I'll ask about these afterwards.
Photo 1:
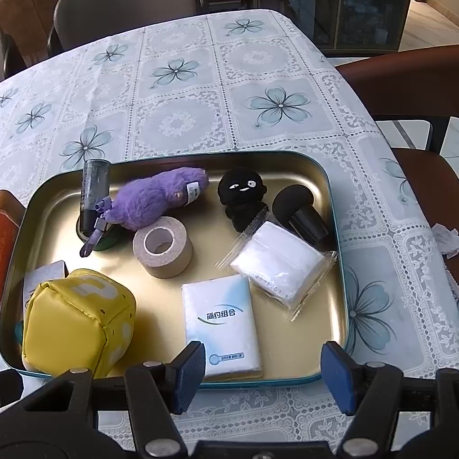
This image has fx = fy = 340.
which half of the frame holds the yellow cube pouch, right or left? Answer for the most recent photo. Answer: left
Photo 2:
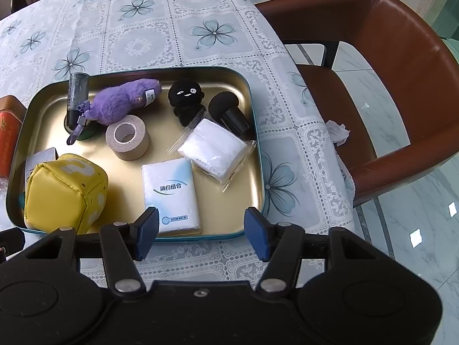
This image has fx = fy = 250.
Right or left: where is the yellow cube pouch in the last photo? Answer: left
